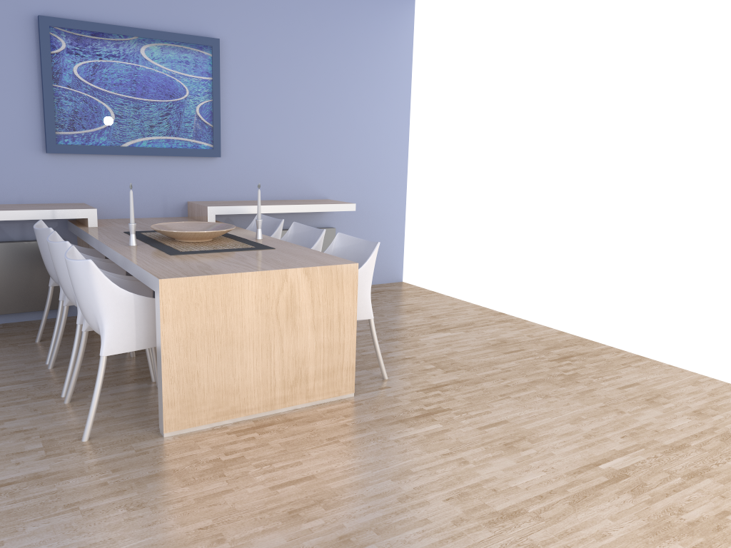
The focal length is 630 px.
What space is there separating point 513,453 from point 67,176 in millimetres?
3613

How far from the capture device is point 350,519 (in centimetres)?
223

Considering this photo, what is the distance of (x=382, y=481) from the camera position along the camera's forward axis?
249cm

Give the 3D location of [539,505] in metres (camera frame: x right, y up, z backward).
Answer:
(0.65, -0.86, -2.36)

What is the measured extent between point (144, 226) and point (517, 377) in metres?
2.68

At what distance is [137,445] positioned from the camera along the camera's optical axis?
2.73m

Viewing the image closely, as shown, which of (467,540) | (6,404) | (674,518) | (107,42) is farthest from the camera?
(107,42)

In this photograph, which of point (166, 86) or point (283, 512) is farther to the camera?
point (166, 86)

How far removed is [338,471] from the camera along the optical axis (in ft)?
8.42

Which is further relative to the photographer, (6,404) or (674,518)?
(6,404)

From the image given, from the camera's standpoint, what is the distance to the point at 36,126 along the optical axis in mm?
4367

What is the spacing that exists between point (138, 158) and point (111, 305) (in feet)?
7.72

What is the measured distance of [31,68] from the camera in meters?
4.29

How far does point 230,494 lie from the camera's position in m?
2.37

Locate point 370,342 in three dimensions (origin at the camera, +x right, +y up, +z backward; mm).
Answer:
(32, -466, -4323)

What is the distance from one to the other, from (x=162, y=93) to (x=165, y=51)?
305 millimetres

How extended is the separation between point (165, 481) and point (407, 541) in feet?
3.20

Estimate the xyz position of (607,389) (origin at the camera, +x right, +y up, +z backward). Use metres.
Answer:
(1.36, -0.65, -3.57)

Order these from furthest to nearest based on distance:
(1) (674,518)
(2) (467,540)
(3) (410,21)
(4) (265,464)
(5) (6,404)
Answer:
(3) (410,21) > (5) (6,404) > (4) (265,464) > (1) (674,518) > (2) (467,540)

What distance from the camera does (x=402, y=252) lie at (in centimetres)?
632

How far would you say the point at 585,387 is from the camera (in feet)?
11.8

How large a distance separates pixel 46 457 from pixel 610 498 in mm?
2257

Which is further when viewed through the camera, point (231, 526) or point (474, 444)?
point (474, 444)
